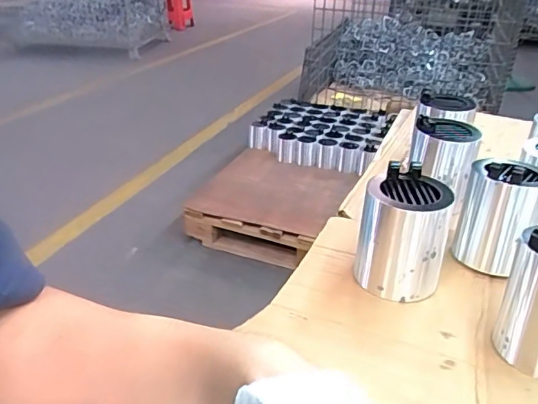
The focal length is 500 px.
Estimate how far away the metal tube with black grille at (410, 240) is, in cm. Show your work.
Edges: (416, 163), (392, 301)
Real span ≈ 14.9 cm
Span in the image = √((416 − 392)² + (301 − 163)²) = 140 px
Distance = focal length × real span ÷ span in the image = 500 × 14.9 ÷ 140 = 53.2 cm
